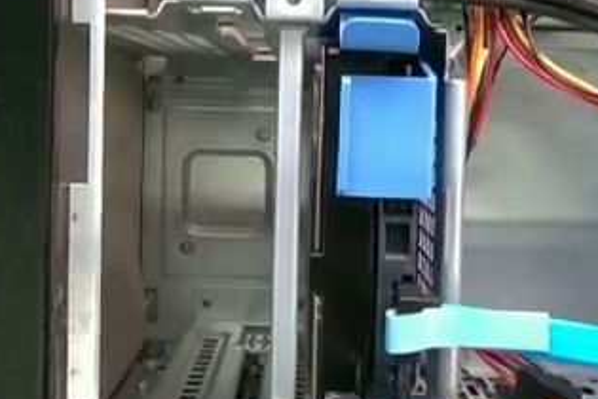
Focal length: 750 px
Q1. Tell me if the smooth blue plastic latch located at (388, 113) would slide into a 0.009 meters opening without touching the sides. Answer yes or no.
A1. No

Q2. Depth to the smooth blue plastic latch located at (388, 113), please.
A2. About 0.161 meters

